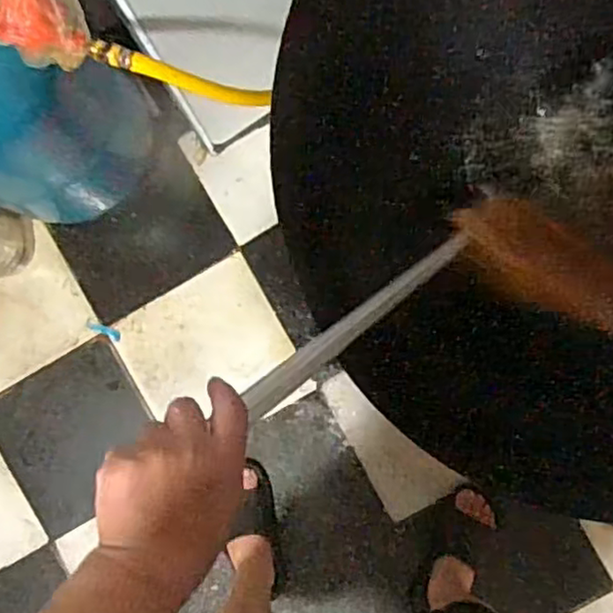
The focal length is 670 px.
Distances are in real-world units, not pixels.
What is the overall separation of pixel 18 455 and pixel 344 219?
102.9 centimetres

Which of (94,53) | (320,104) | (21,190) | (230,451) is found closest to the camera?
(230,451)

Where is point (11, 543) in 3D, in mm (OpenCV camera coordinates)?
(-593, 478, 1305)

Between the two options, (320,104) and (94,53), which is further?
(94,53)

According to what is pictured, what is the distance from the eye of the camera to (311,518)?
128.6cm

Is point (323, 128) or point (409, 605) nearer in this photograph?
point (323, 128)

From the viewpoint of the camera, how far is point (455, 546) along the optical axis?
3.957ft

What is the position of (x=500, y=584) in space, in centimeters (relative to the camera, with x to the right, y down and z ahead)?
(34.9, 50.0, 115.7)

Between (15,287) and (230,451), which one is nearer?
(230,451)

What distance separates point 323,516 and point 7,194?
0.815 metres

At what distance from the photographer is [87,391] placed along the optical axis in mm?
1301

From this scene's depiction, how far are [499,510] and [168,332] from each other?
69.5cm

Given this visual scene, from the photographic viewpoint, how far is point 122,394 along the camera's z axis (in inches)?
51.17

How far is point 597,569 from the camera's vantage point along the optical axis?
115.0cm

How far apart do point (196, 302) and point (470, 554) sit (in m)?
0.681

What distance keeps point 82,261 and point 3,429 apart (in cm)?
37.0

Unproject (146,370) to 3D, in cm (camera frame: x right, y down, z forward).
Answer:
(-30.7, 12.5, 128.0)

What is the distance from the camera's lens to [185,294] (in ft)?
4.111

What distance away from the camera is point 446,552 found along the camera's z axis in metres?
1.205

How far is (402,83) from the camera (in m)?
0.543

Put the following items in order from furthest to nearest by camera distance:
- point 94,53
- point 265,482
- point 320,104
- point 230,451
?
point 265,482, point 94,53, point 320,104, point 230,451

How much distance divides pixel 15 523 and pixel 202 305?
1.941 ft

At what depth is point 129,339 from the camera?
50.57 inches
